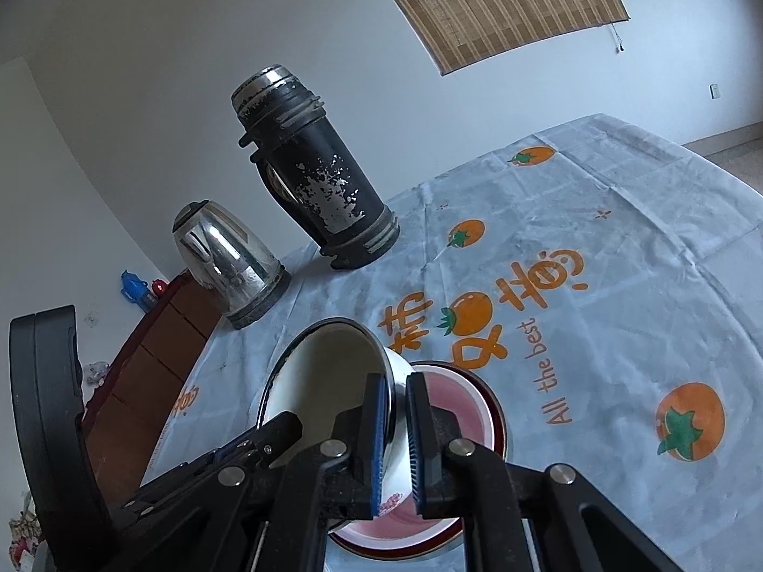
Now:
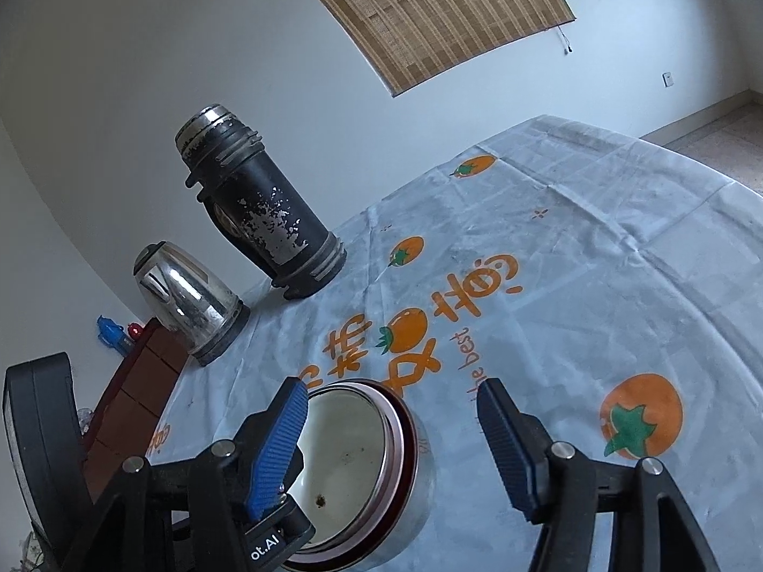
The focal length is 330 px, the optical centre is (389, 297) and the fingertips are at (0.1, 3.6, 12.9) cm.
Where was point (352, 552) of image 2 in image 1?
[431, 542]
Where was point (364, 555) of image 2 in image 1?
[441, 543]
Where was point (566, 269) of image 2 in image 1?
[628, 272]
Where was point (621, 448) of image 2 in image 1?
[671, 448]
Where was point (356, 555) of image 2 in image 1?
[434, 544]
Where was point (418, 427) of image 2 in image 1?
[504, 413]
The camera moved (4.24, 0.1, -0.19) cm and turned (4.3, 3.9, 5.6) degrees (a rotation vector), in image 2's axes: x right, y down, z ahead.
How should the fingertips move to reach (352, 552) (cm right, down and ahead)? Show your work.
In image 1: (431, 542)
Lens distortion: too large to triangulate
Depth by eye ≈ 11.7 cm
Right of the camera ≈ -1.7 cm
Down from the camera ≈ 11.7 cm
Offset = (right, down, depth) - fingertips = (-1.7, 11.7, 11.7) - (0.1, 3.6, 12.9) = (-1.8, 8.1, -1.2) cm
Would the fingertips close on that exact spot? no
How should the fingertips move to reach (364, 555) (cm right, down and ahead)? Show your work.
In image 1: (441, 543)
Lens distortion: too large to triangulate
Depth by eye ≈ 11.5 cm
Right of the camera ≈ -1.2 cm
Down from the camera ≈ 11.7 cm
Offset = (right, down, depth) - fingertips = (-1.2, 11.7, 11.5) - (0.1, 3.6, 12.9) = (-1.3, 8.1, -1.4) cm
Would the fingertips close on that exact spot? no
